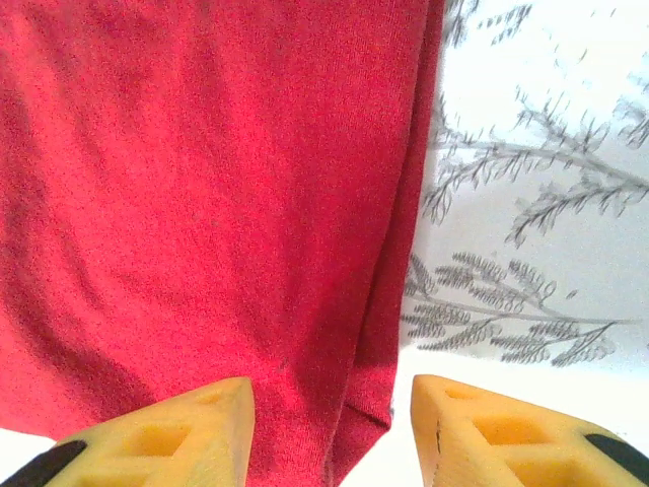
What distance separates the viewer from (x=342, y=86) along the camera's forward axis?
134 mm

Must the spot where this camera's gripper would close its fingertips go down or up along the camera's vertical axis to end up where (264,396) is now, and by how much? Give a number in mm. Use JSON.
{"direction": "down", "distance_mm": 20}

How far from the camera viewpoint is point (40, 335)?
0.15 meters

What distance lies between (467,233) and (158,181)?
0.11 meters

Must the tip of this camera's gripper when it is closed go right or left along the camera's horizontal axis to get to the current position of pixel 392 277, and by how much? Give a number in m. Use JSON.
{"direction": "right", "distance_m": 0.022}

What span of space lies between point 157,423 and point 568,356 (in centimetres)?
12.4

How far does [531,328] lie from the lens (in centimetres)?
13.1

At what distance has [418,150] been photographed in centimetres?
13.3

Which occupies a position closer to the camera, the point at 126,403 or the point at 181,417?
the point at 181,417

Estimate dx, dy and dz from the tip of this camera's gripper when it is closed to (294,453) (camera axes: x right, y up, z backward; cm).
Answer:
(-1.3, -3.7, -4.4)

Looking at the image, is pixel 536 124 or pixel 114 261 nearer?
pixel 536 124

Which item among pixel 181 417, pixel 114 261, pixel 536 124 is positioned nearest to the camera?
pixel 181 417

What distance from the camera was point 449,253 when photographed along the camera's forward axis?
136 millimetres

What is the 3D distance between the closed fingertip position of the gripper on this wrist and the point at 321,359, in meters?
0.05

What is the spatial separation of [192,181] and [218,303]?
4.6cm

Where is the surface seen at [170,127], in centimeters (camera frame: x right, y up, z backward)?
(-5.7, 4.2, -14.4)

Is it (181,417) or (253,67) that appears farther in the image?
(253,67)

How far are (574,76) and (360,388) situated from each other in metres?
0.13

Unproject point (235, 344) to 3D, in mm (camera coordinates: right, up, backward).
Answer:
(-34, -37, -147)

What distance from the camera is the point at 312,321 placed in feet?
0.46

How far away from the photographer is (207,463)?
6.2 centimetres

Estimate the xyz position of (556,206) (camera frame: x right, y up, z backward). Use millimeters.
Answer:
(74, 12, -128)

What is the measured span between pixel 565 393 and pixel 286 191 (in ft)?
0.38

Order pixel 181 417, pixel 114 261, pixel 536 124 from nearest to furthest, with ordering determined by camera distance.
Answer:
pixel 181 417
pixel 536 124
pixel 114 261

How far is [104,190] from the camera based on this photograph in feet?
0.49

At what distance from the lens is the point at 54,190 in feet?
0.49

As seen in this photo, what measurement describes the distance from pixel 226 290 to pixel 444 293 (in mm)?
78
